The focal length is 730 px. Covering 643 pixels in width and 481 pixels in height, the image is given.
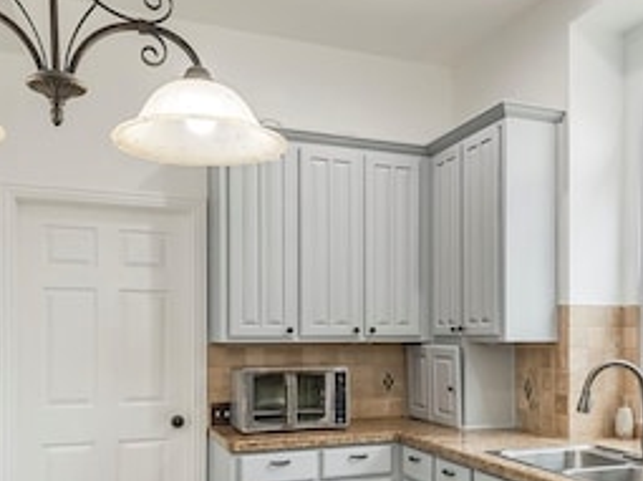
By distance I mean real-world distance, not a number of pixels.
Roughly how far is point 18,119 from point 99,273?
778 millimetres

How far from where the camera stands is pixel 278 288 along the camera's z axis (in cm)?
362

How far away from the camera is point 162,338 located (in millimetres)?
3793

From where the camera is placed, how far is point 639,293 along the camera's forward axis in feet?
10.4

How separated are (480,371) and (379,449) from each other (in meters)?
0.64

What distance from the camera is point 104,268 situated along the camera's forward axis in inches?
148

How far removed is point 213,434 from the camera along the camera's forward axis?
3.61m

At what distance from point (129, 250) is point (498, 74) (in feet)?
6.94

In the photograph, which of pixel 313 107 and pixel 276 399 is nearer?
pixel 276 399

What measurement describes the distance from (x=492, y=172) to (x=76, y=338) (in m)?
2.15

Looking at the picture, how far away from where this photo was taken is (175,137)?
1797 mm

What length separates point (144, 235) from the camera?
12.6ft

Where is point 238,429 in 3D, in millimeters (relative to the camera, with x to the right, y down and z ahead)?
(-394, 929, 3498)

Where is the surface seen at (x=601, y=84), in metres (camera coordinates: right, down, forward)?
(1.31, -0.71, 3.36)

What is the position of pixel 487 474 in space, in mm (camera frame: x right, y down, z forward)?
(638, 895, 2620)

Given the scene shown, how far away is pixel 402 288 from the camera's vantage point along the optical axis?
3777 millimetres

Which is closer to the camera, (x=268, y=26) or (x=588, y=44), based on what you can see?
(x=588, y=44)

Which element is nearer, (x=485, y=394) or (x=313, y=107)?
(x=485, y=394)

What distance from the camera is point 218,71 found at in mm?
3967

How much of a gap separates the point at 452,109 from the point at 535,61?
0.85m

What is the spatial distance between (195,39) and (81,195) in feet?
3.26
